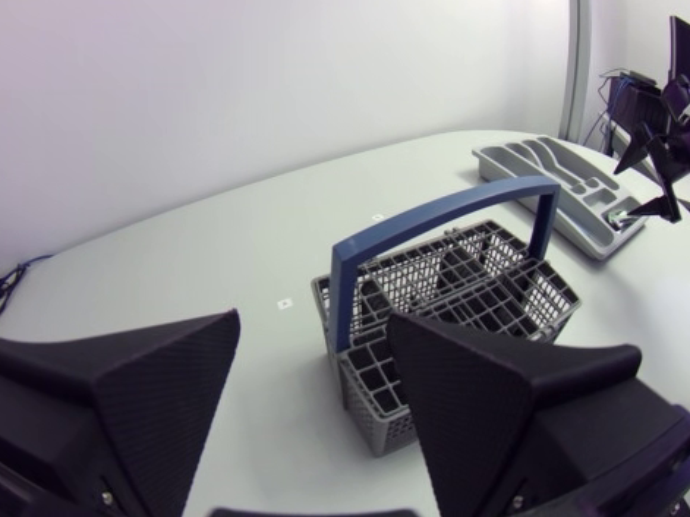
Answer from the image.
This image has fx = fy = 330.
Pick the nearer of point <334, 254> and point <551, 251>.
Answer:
Point <334, 254>.
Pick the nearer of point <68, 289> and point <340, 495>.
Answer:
Point <340, 495>.
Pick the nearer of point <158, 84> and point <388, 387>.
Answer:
Point <388, 387>.
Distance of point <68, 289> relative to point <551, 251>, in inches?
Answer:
34.3 in.
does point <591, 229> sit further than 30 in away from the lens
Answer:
No.
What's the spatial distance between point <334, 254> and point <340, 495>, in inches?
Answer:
9.1 in.
